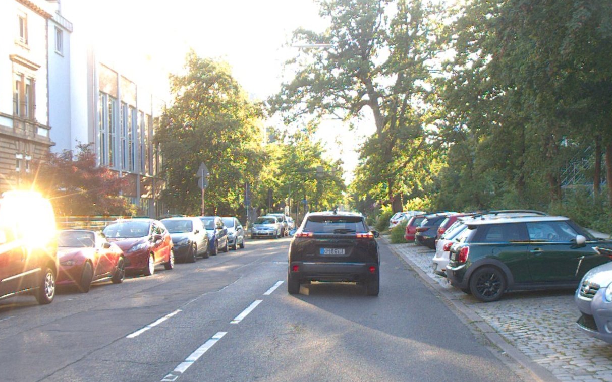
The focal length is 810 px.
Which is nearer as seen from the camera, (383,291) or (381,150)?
(383,291)

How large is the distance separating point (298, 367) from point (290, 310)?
4.75m

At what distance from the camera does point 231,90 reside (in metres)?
59.3

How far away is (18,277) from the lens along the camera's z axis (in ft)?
43.1

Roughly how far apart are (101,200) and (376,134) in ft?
107

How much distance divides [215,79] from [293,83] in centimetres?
649

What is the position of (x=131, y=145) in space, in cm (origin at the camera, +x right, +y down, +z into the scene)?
(-1234, -304, 5792)

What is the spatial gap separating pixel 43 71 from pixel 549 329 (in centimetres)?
3897

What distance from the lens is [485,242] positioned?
47.9 feet

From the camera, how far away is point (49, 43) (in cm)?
4572

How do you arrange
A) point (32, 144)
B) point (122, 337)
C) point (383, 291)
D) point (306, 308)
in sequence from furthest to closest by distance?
point (32, 144), point (383, 291), point (306, 308), point (122, 337)

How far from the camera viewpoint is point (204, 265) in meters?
24.5

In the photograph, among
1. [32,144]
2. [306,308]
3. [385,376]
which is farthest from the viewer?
[32,144]

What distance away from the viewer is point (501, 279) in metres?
14.5

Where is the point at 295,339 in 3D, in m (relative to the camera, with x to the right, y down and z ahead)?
(-0.13, 1.69, 9.68)

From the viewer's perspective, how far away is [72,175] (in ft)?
119

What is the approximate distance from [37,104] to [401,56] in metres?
28.3

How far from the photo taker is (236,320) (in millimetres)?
11552

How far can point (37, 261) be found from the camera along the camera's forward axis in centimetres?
1379

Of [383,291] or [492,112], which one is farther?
[492,112]

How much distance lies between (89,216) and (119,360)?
27.4 m

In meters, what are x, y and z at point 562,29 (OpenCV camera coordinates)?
(4.83, -2.89, 15.42)

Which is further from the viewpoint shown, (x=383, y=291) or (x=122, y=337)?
(x=383, y=291)
